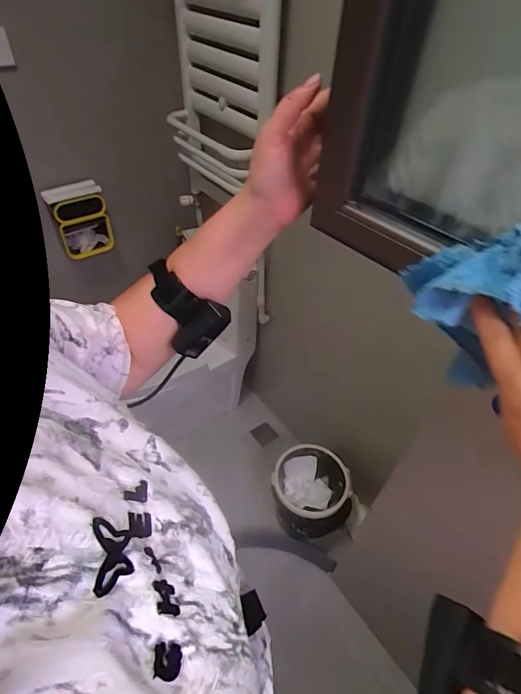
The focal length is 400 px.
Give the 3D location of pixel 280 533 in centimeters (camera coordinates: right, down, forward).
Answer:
(7.3, 66.9, 144.7)

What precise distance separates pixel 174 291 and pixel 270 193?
14.2cm

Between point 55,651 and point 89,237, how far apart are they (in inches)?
58.40

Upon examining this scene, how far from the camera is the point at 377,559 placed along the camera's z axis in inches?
53.20

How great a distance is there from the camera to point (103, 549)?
227 millimetres

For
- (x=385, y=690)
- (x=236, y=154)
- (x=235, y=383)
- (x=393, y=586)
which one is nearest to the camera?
(x=236, y=154)

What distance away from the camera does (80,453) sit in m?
0.262

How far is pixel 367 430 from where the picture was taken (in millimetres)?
1536

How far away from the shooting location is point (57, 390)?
28.8 centimetres

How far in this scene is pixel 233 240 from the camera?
0.416 m

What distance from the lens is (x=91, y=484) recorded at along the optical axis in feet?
0.831

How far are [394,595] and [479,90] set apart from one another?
1416mm

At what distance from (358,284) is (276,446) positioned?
77.1 cm

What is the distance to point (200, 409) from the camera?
5.424 ft

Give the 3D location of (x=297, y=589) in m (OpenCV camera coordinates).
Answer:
(0.126, 0.820, 1.358)

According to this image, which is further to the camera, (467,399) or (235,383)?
(235,383)

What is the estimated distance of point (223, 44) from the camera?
0.995 metres

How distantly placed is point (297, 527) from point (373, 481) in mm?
370

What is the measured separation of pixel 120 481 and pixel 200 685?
0.422 feet

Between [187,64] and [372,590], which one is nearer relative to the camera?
[187,64]

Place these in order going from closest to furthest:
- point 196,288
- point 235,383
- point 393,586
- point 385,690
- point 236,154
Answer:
point 196,288 < point 236,154 < point 385,690 < point 393,586 < point 235,383

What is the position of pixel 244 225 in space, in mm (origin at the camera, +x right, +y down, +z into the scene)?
(-16, -122, 406)

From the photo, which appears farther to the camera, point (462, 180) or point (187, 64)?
point (187, 64)
